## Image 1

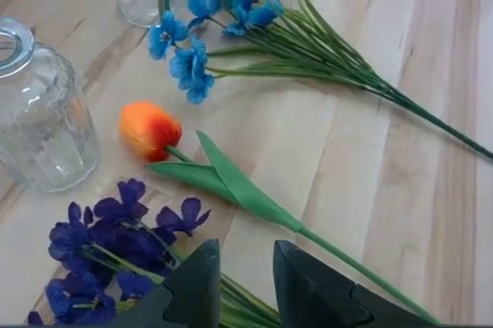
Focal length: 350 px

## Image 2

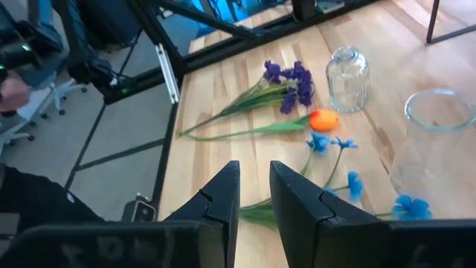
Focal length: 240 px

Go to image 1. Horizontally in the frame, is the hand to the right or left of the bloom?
right
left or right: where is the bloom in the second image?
right
